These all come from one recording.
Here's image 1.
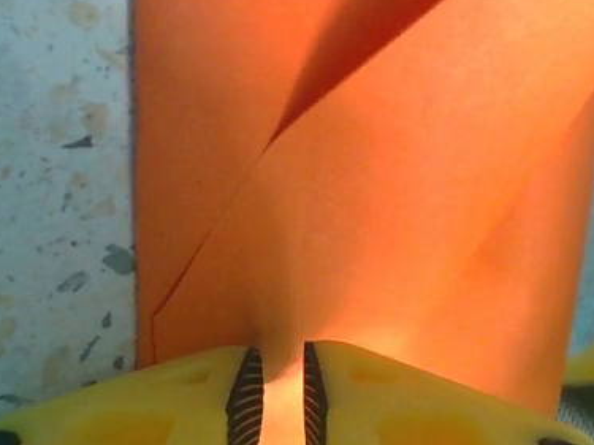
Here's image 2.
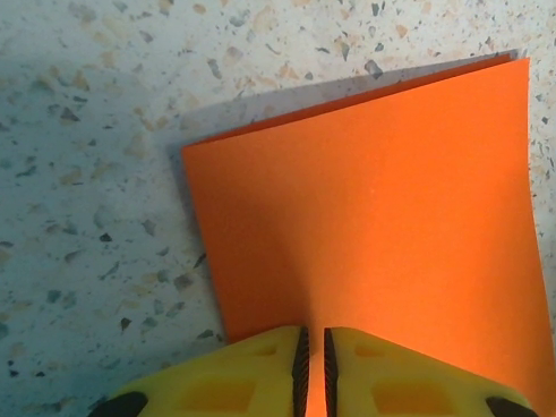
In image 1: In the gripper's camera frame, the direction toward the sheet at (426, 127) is up.
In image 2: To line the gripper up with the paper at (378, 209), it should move 1 cm to the right and 2 cm up.
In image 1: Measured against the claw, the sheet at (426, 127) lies right.
